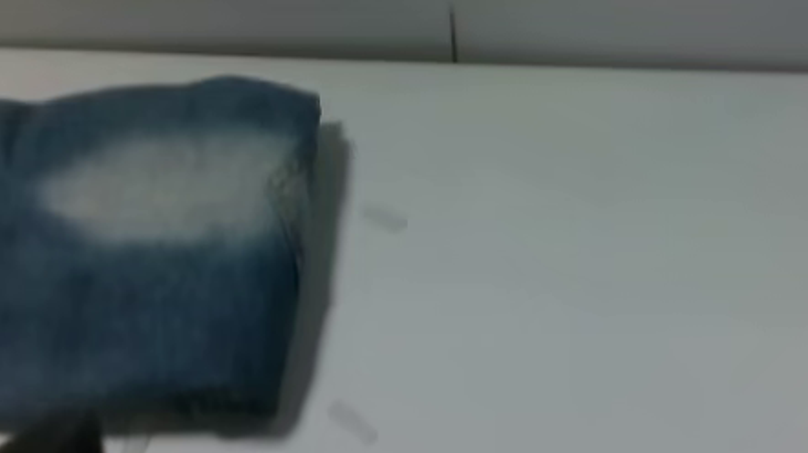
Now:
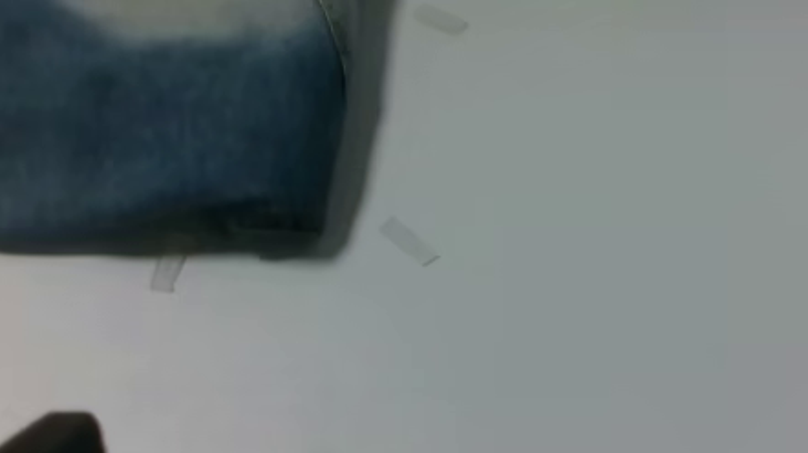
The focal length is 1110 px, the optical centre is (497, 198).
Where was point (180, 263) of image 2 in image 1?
[145, 442]
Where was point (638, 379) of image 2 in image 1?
out of view
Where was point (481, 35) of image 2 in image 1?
[419, 231]
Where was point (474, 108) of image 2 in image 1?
[412, 298]
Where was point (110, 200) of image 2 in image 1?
[87, 387]
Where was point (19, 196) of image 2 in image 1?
[4, 384]
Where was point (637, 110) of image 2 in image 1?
[554, 299]
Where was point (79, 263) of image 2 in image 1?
hidden
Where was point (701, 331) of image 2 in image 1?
out of view
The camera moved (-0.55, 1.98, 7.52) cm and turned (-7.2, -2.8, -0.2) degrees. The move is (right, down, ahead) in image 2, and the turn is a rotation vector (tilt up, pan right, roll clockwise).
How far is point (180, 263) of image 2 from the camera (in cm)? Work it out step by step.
In image 1: (145, 442)
Lens distortion: small
Without the rotation = (145, 442) rotated by (7.2, 2.8, 0.2) degrees = (209, 295)
Shift in y = 295 - 263 = 32 px
Pixels from centre = 295 - 198 = 97 px
Depth = (focal length * move down - pixels from centre * move ahead) / shift = (1110 * 1.98 - 97 * 7.52) / 32 = (2197.8 - 729.44) / 32 = 1468.36 / 32 = 45.9 cm
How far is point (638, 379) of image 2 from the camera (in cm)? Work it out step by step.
In image 1: out of view, so can't triangulate
Depth: about 41.8 cm
